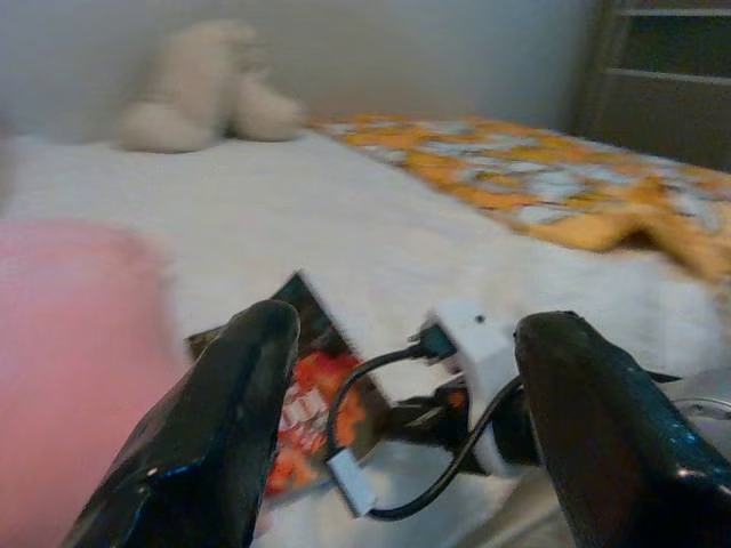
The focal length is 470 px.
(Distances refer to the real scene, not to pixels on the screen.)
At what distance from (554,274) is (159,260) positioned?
21.77 inches

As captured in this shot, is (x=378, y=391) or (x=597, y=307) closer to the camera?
(x=378, y=391)

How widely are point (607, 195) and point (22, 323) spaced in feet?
3.515

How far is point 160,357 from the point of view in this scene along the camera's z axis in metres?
0.323

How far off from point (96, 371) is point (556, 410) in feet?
0.912

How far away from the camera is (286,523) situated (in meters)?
0.339

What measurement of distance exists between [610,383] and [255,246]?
27.02 inches

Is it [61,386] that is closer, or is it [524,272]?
[61,386]

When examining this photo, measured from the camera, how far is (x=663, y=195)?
80.4 cm

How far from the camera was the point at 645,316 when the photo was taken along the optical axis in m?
0.647

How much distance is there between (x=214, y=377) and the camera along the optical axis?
0.071 meters

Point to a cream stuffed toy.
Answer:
[206, 102]

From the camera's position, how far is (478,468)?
0.971ft

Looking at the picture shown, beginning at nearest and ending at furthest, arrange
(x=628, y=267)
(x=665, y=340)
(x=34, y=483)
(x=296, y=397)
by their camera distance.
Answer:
(x=34, y=483) < (x=296, y=397) < (x=665, y=340) < (x=628, y=267)

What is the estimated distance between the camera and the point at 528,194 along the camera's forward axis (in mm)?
1005

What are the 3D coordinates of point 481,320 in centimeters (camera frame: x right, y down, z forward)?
(7.6, 3.2, 31.9)

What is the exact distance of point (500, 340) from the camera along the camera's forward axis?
302mm

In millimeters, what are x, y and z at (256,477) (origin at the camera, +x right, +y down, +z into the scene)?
(-18, 33, 75)
